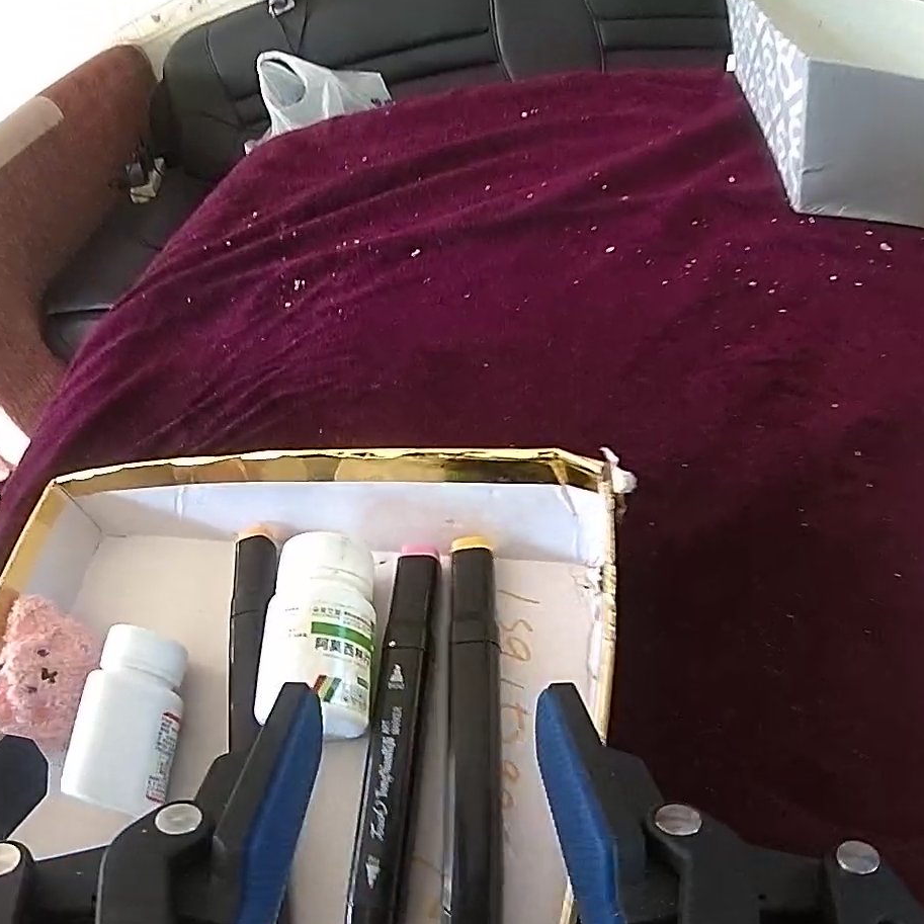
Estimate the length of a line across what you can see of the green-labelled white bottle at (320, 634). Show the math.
Physical size: about 3.2 cm
Opposite edges: (264, 627), (376, 642)
Size in pixels = sqrt((376 - 264)^2 + (642 - 627)^2) = 113 px
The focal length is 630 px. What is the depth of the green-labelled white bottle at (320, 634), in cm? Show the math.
Depth = focal length * physical size / size in pixels = 630 * 3.2 / 113 = 17.8 cm
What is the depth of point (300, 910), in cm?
15.5
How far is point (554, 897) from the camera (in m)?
0.141
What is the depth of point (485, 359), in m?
0.250
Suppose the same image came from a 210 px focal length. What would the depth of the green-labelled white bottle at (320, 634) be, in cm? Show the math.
Depth = focal length * physical size / size in pixels = 210 * 3.2 / 113 = 5.9 cm
